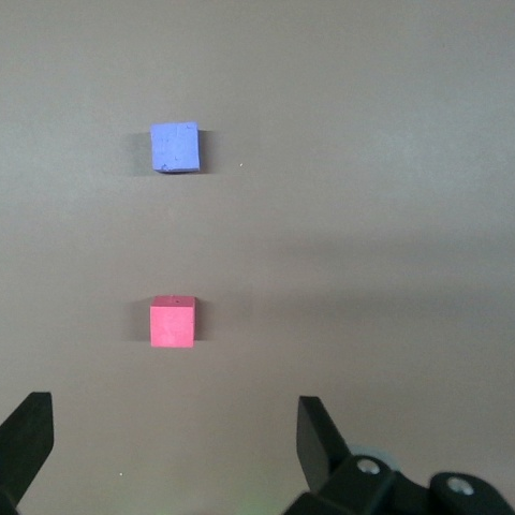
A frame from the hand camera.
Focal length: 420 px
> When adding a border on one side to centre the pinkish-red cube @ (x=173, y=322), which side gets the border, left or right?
Left.
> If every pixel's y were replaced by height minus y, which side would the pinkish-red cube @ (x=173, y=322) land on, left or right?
Left.
